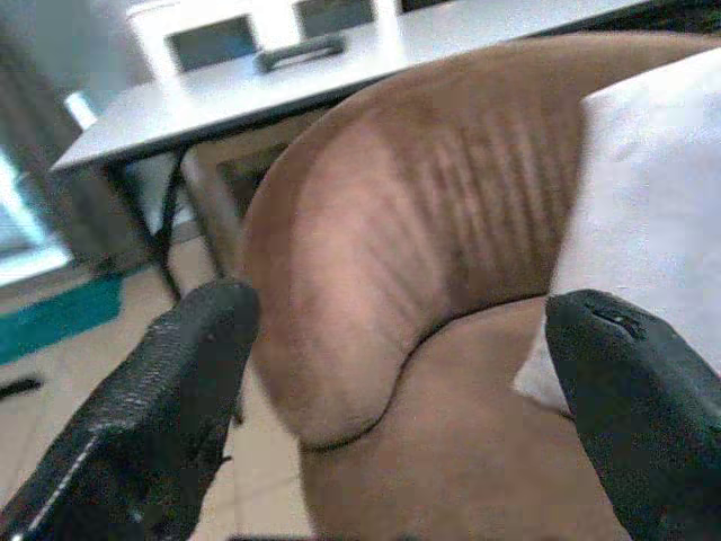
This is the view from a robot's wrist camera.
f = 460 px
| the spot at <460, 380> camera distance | 24.4 in |
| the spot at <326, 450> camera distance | 22.8 in |
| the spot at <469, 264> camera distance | 27.0 in |
